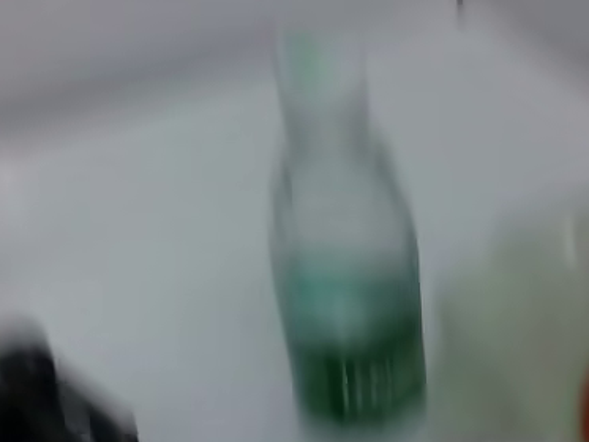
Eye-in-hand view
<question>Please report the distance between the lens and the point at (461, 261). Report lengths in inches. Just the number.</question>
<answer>20.3</answer>
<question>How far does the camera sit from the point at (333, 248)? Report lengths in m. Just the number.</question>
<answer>0.370</answer>
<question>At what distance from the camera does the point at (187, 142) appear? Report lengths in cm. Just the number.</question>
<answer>66.7</answer>
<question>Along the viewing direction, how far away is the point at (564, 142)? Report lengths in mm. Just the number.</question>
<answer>599</answer>
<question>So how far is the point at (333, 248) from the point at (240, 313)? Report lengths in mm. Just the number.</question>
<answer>154</answer>
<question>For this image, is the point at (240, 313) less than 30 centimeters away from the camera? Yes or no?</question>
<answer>no</answer>
